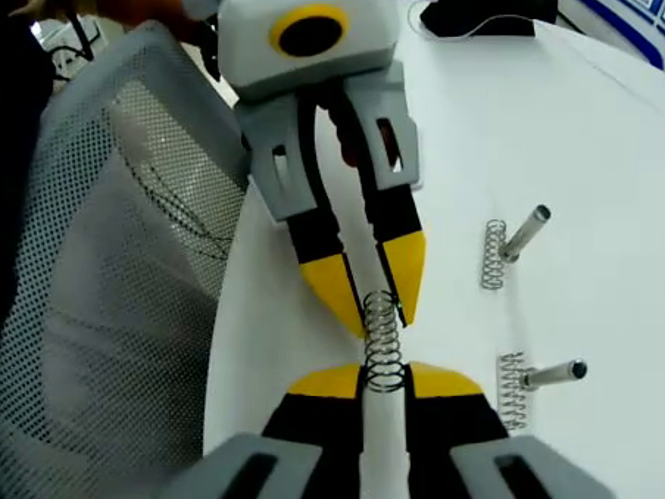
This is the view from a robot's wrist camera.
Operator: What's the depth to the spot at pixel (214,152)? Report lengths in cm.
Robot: around 25.7 centimeters
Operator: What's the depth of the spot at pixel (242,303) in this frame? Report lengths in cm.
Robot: around 21.2 centimeters
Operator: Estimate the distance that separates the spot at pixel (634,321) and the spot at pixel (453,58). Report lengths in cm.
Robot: around 38.4 centimeters
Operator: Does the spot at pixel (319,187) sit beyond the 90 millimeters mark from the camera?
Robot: yes
